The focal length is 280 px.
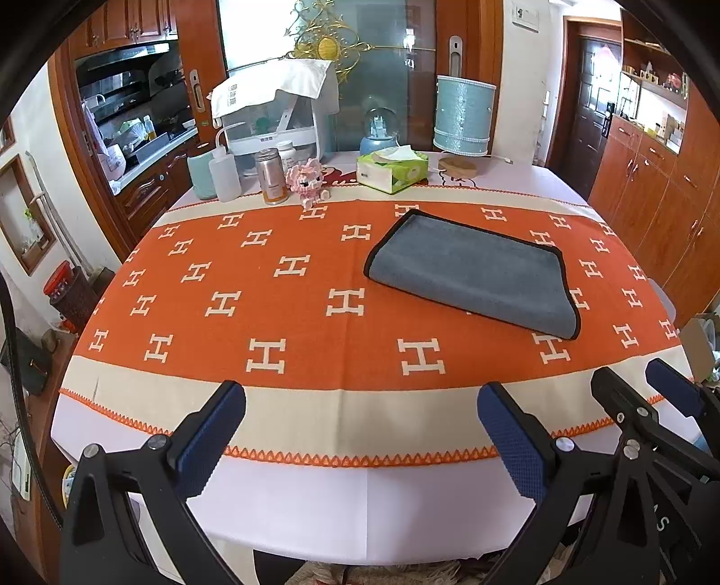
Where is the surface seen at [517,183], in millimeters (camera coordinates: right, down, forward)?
(414, -315, 581)

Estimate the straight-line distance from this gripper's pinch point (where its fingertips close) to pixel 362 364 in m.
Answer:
0.163

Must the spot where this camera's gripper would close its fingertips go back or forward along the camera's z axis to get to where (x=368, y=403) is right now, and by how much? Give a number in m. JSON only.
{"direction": "forward", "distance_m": 0.131}

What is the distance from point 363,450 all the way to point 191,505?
0.629ft

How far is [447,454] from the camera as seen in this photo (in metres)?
0.222

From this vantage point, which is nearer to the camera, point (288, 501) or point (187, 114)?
point (288, 501)

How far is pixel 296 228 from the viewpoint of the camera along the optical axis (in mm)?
462

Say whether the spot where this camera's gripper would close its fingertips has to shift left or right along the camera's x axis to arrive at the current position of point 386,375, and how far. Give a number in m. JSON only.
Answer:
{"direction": "right", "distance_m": 0.030}

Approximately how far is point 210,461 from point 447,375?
0.816 feet

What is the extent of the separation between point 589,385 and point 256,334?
0.421 m

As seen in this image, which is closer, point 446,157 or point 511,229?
point 511,229

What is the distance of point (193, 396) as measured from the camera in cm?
26.7

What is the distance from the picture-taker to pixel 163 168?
4.070ft

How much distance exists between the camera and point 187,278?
1.304 ft

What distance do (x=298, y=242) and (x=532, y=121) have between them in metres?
0.804

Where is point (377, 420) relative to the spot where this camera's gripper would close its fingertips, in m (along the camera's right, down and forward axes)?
(0.019, 0.076, 0.119)

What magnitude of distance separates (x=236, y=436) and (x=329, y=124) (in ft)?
2.587

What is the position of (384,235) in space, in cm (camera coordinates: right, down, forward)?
(4.2, -11.2, 43.5)

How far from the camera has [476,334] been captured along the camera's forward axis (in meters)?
0.305

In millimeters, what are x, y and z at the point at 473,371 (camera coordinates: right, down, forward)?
(125, 72, 275)

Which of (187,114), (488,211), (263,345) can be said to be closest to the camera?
(263,345)

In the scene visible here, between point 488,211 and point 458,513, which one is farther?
point 488,211

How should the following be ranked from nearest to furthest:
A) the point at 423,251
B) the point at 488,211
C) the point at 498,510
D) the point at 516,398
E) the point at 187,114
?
the point at 498,510
the point at 516,398
the point at 423,251
the point at 488,211
the point at 187,114

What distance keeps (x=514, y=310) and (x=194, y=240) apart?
559 mm

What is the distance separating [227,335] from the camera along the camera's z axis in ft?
1.055

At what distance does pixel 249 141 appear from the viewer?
1.851ft

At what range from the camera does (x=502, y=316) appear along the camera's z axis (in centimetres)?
30.6
